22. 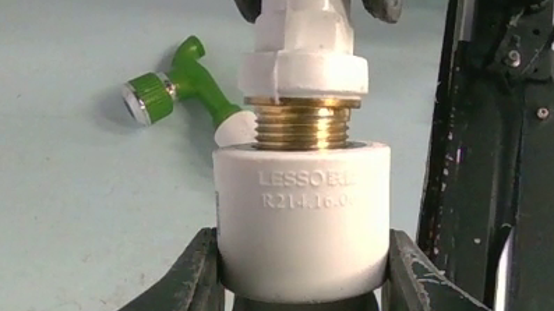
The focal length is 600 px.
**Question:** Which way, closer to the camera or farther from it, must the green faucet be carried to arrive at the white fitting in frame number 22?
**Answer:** Closer.

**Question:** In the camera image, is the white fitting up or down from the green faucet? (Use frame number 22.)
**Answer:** Down.

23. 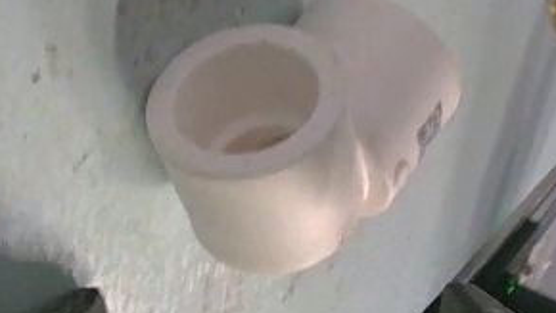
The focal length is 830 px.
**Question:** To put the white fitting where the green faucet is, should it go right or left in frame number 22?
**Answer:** Left.

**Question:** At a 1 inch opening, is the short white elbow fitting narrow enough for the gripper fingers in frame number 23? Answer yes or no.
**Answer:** No.

